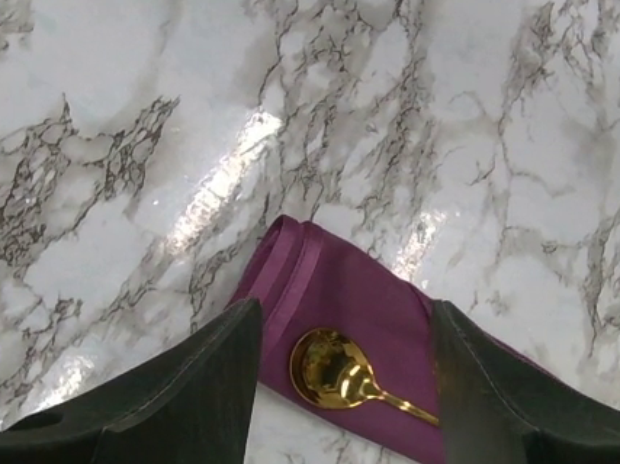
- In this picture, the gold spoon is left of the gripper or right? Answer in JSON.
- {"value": "left"}
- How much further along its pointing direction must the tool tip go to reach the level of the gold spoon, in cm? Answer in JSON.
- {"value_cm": 5.7}
